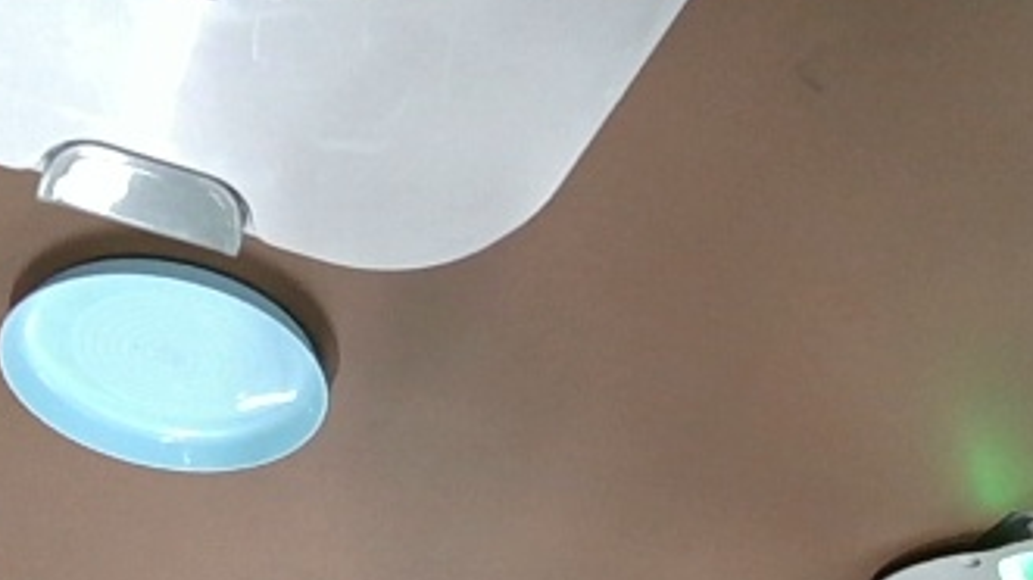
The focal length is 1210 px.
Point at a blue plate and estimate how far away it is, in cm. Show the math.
Position in the image: (157, 360)
Endpoints: (1, 364), (319, 364)
Apparent size = 319 - 1 = 318 px
True size ~ 18.5 cm
Distance = focal length * true size / apparent size = 1210 * 18.5 / 318 = 70.4 cm
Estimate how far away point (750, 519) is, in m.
0.844
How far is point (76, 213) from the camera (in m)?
0.614
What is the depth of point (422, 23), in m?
0.331
